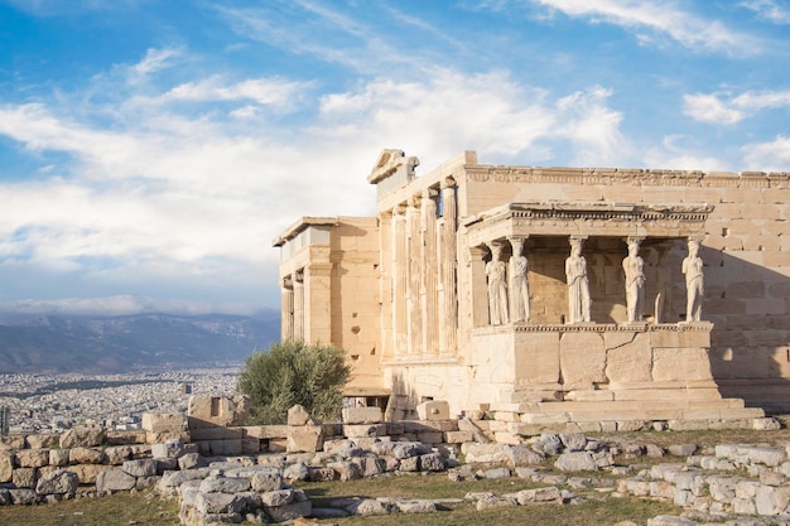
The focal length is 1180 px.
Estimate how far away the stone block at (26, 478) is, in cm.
1559.4
